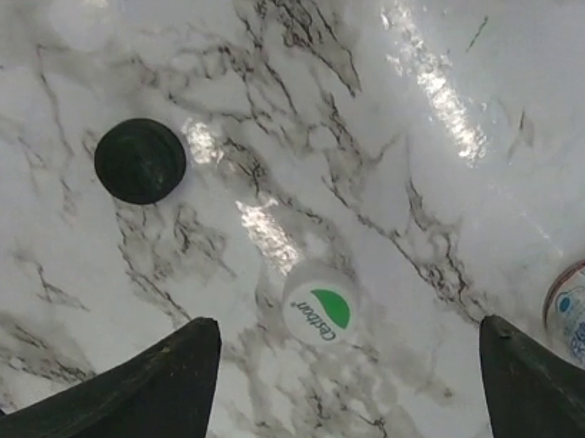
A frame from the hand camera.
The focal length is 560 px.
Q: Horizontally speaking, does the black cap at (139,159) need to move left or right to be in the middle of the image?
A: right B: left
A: A
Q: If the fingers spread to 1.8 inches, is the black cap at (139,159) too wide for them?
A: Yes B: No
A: B
